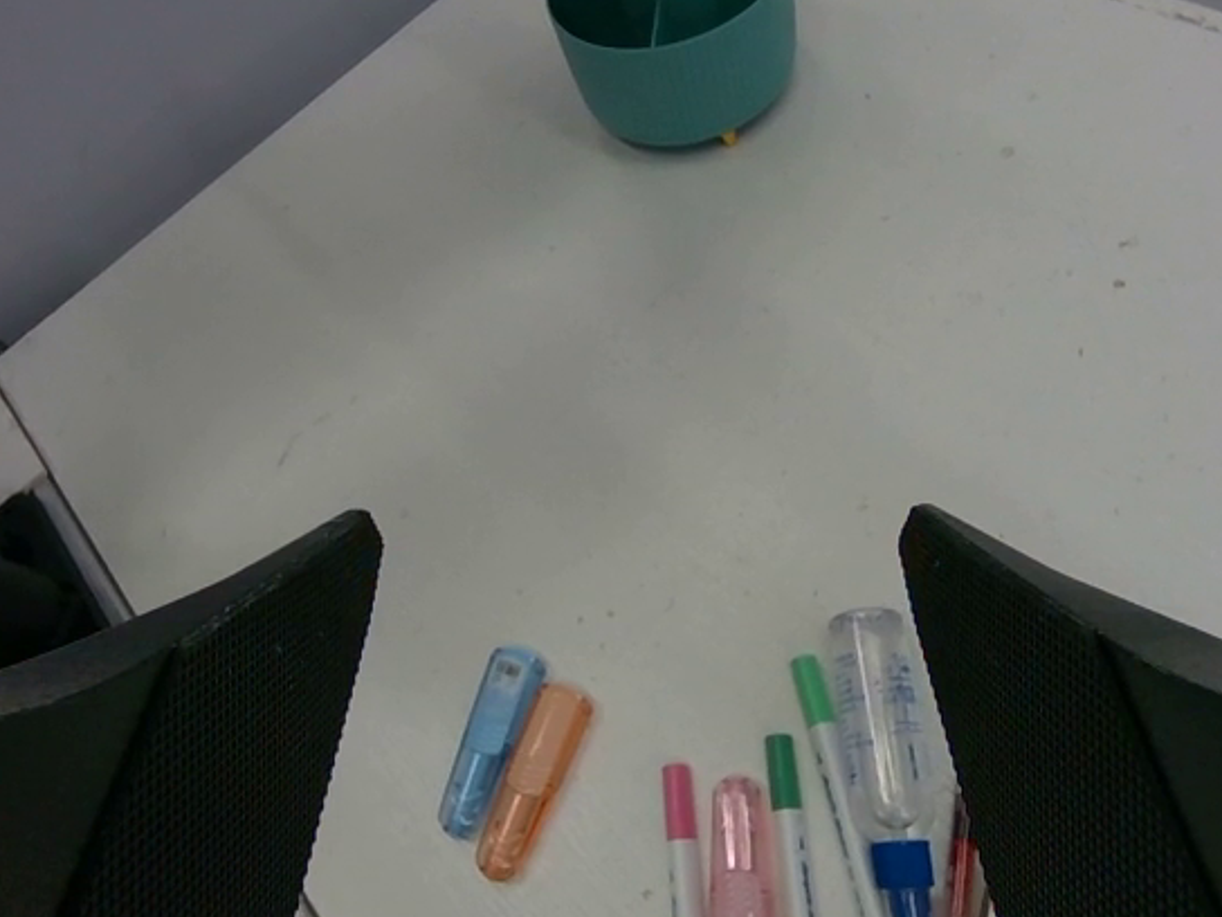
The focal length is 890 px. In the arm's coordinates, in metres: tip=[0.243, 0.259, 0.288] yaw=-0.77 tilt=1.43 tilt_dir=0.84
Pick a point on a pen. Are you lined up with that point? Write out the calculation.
Pen: at (782, 776)
Where the gripper would land if lowered straight down: (797, 767)
Offset right in the image ≈ -0.006 m
Offset up in the image ≈ -0.003 m
Image right, in the arm's axes = (cos(yaw), sin(yaw)) = (cos(-0.77), sin(-0.77)) = (0.718, -0.696)
Image up, in the arm's axes = (-sin(yaw), cos(yaw)) = (0.696, 0.718)
Move = offset right × image right + offset up × image up = -0.006 × (0.718, -0.696) + (-0.003) × (0.696, 0.718) = (-0.006, 0.002) m
New position = tip + move = (0.243, 0.259) + (-0.006, 0.002) = (0.237, 0.261) m
Distance to move = √((-0.006)² + 0.002²) = 0.006 m
Lined up (within 0.02 m)? 0.006 < 0.02, so yes
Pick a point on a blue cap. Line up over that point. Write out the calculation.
Blue cap: at (513, 675)
Where the gripper would land if lowered straight down: (797, 767)
Offset right in the image ≈ -0.128 m
Offset up in the image ≈ 0.044 m
Image right, in the arm's axes = (cos(yaw), sin(yaw)) = (cos(-0.77), sin(-0.77)) = (0.718, -0.696)
Image up, in the arm's axes = (-sin(yaw), cos(yaw)) = (0.696, 0.718)
Move = offset right × image right + offset up × image up = -0.128 × (0.718, -0.696) + 0.044 × (0.696, 0.718) = (-0.061, 0.121) m
New position = tip + move = (0.243, 0.259) + (-0.061, 0.121) = (0.182, 0.380) m
Distance to move = √((-0.061)² + 0.121²) = 0.136 m
Lined up already (within 0.02 m)? 0.136 ≥ 0.02, so no
